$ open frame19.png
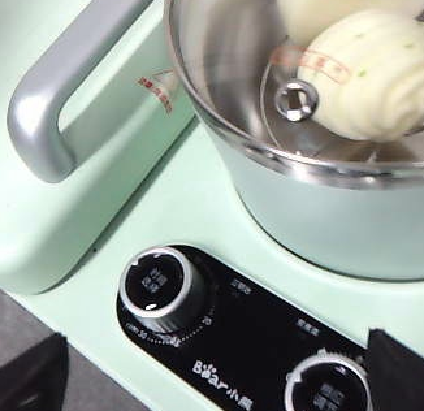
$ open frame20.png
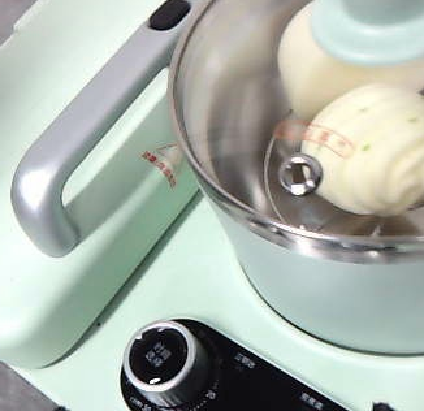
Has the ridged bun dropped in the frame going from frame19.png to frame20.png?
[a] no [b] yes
[b]
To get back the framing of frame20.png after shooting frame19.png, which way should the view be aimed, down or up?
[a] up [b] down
[a]
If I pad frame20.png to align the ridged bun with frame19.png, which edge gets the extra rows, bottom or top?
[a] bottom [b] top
[a]
